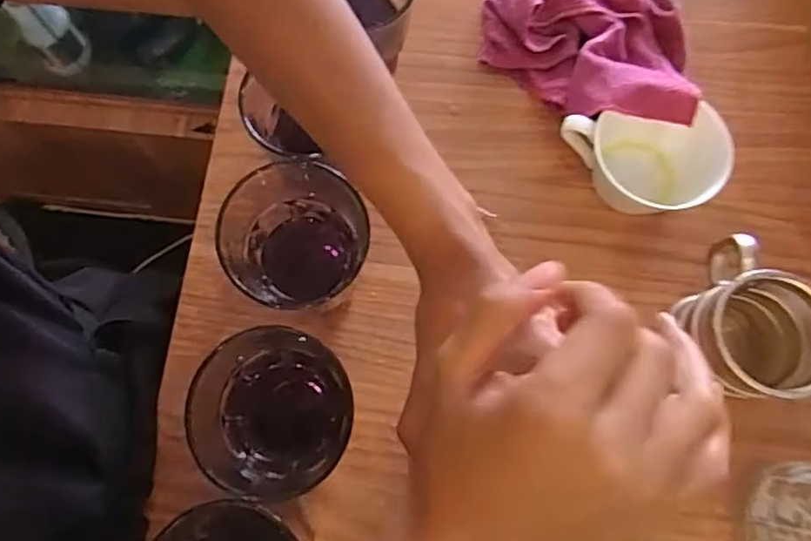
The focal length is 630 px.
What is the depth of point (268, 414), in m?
0.369
